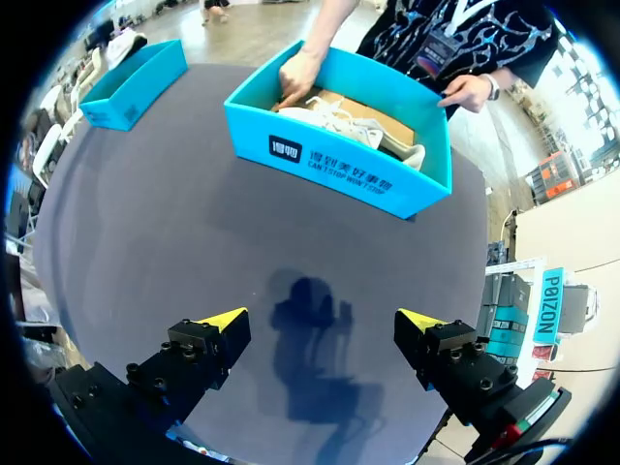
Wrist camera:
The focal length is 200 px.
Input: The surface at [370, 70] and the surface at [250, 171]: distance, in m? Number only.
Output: 0.363
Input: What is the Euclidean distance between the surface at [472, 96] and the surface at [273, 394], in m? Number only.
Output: 0.709
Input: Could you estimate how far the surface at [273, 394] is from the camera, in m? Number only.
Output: 0.277
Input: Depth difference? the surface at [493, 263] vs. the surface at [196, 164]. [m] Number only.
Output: 0.763
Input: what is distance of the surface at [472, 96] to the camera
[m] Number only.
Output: 0.266
